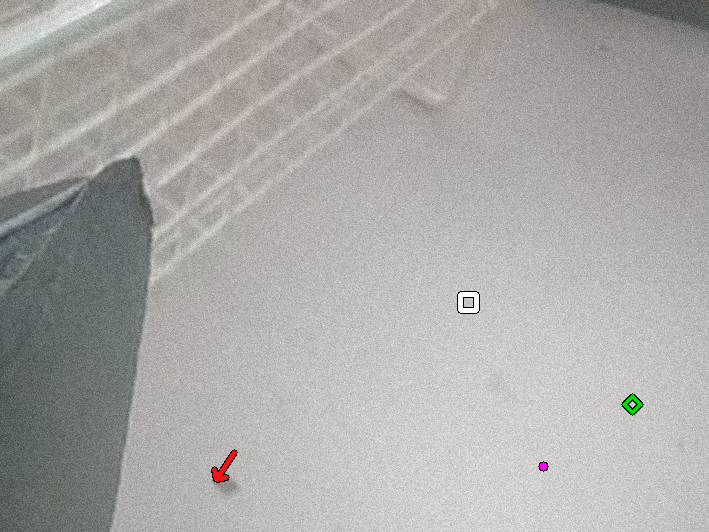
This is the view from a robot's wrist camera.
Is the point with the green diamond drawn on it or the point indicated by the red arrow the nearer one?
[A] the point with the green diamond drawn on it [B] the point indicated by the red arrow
[B]
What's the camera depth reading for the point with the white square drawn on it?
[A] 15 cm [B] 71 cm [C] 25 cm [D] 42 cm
[C]
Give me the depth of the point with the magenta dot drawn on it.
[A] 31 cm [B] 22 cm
[B]
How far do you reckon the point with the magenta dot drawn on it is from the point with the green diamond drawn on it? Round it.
3 cm
